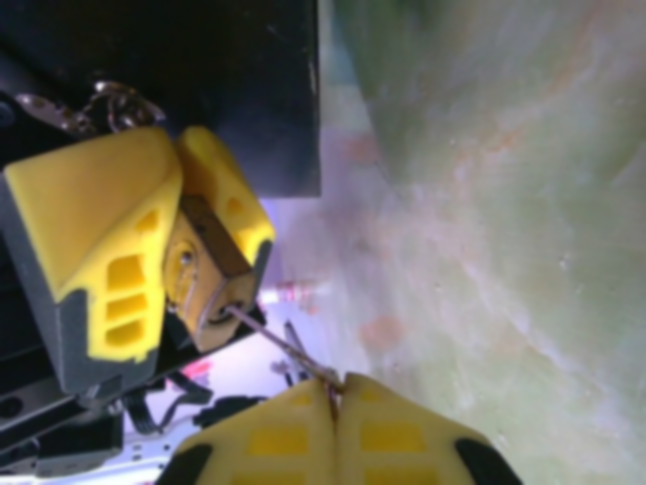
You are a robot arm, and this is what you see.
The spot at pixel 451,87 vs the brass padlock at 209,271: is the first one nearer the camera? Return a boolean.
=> False
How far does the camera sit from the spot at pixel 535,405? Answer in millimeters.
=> 108
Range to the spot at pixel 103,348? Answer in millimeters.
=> 98
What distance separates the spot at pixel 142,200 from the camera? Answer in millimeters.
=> 81
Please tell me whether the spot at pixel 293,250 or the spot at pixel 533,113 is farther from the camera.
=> spot at pixel 293,250
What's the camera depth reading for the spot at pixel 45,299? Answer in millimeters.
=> 86
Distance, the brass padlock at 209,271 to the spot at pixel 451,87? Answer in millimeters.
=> 99
